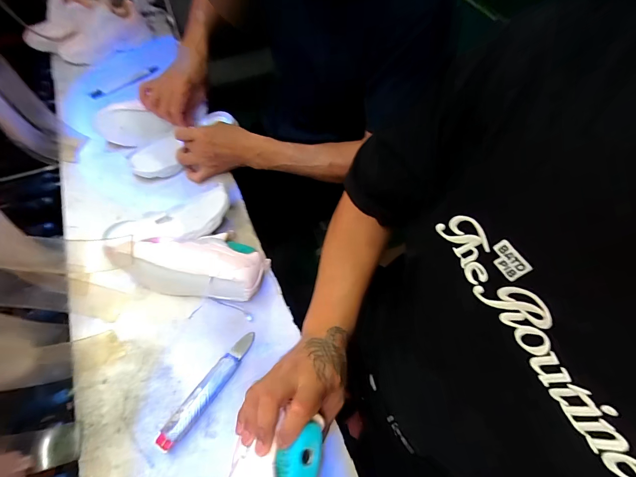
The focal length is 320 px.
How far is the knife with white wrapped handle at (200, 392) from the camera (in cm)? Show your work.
Edge pixels: (254, 333), (159, 447)
Real size: about 19.3 cm
Size in the image = sqrt((254 - 159)^2 + (447 - 333)^2) = 148 px
Distance = focal length * real size / size in the image = 320 * 19.3 / 148 = 41.7 cm
